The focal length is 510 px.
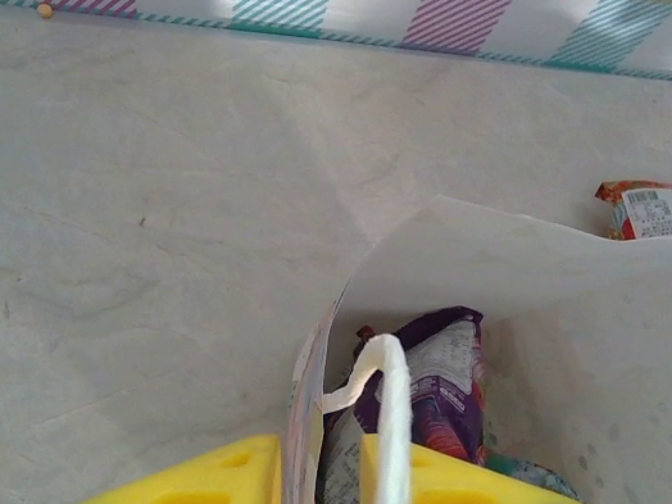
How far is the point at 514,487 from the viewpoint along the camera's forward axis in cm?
6.8

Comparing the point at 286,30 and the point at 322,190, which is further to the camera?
the point at 286,30

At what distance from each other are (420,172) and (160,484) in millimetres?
430

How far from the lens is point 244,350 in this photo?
37.7 centimetres

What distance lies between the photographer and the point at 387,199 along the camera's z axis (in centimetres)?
45.4

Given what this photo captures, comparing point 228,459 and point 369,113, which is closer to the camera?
point 228,459

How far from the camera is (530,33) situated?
1.773ft

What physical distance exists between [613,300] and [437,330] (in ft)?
0.31

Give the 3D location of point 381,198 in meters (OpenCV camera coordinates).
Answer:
(0.040, -0.048, 0.453)

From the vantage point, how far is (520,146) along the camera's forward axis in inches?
20.20

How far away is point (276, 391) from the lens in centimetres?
37.1

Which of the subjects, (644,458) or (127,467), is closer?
(644,458)

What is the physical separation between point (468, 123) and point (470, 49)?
0.10m

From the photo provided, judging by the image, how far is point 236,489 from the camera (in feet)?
0.22

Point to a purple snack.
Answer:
(446, 378)

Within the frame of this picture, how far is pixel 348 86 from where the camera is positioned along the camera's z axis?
19.18 inches

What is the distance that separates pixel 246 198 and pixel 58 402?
0.21 metres

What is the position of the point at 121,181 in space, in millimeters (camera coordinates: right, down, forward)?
(-173, -57, 399)

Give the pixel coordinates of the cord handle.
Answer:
(391, 449)
